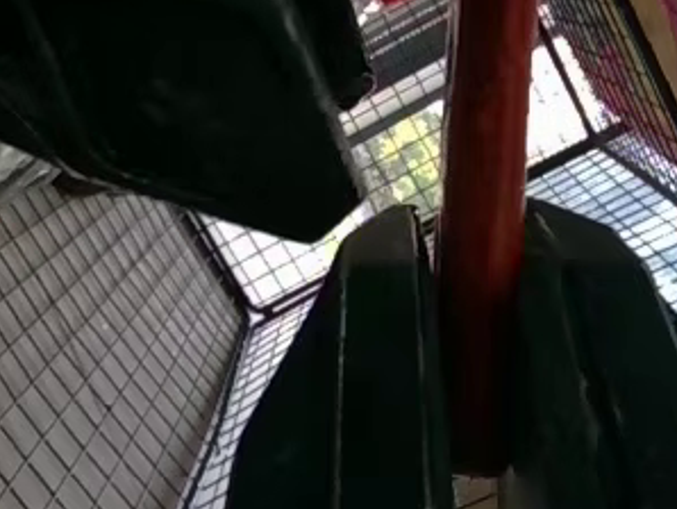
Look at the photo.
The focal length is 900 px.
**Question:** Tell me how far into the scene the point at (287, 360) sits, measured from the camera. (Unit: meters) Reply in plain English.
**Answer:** From the viewpoint of this photo, the point at (287, 360) is 0.072 meters away.

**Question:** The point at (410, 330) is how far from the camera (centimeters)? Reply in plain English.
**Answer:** The camera sees the point at (410, 330) at a depth of 7.2 centimeters.

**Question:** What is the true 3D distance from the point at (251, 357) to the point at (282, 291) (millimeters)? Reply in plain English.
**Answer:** As the crow flies, the point at (251, 357) to the point at (282, 291) is 62 millimeters.

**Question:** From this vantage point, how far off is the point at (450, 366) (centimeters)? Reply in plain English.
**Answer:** Seen from the camera, the point at (450, 366) lies at a depth of 7.9 centimeters.

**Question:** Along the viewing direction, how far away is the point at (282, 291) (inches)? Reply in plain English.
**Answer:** The camera sees the point at (282, 291) at a depth of 19.1 inches.

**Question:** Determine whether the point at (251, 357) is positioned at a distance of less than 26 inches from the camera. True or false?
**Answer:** True

